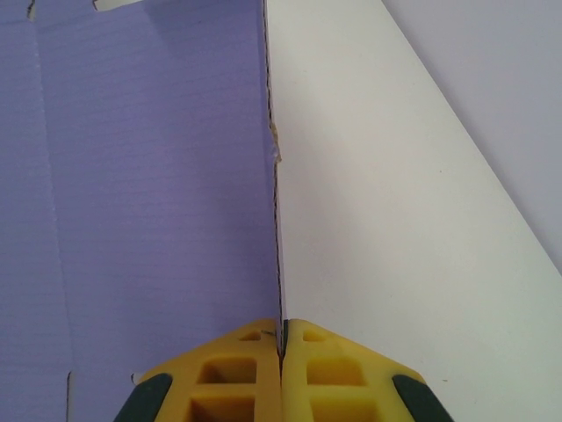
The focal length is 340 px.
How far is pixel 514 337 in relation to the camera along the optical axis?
356 mm

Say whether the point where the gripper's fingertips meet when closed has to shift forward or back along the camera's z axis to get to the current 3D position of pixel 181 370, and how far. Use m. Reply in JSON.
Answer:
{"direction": "back", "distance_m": 0.028}

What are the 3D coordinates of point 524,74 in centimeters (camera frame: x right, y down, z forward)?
(28.8, -16.2, 40.5)

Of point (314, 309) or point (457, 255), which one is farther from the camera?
point (457, 255)

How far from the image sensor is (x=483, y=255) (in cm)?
38.5

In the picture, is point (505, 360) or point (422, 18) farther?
point (422, 18)

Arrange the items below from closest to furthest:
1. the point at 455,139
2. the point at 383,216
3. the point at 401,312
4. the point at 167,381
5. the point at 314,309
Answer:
the point at 167,381 → the point at 314,309 → the point at 401,312 → the point at 383,216 → the point at 455,139

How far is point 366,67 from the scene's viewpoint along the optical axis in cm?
42.5

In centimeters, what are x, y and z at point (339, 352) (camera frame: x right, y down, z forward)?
(1.2, 3.0, 7.3)

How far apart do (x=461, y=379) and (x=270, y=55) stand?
0.357 meters

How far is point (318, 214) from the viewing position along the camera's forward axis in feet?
0.987

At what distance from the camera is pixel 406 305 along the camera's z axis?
1.006 feet

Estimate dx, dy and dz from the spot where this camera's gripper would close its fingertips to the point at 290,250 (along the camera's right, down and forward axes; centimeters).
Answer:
(0.5, -0.4, 18.1)

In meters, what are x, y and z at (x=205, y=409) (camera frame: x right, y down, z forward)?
(-0.014, 0.035, 0.060)

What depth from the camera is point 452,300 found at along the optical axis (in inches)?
13.21

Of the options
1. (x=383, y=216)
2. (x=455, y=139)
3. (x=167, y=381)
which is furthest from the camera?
(x=455, y=139)

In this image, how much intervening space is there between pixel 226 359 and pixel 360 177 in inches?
11.54

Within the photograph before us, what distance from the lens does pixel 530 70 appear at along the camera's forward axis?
399 mm

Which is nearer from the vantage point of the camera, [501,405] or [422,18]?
[501,405]

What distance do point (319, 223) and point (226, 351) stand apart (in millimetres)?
229

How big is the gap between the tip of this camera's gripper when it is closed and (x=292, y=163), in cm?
23.0

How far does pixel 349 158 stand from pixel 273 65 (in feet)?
0.401

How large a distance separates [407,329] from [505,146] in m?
0.301

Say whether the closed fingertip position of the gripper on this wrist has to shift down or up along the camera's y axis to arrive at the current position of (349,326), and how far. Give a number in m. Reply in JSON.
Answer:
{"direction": "down", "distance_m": 0.056}

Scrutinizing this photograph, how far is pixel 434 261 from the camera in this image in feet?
1.131

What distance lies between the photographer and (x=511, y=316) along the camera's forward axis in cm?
36.6

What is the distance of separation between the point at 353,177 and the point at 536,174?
0.268 meters
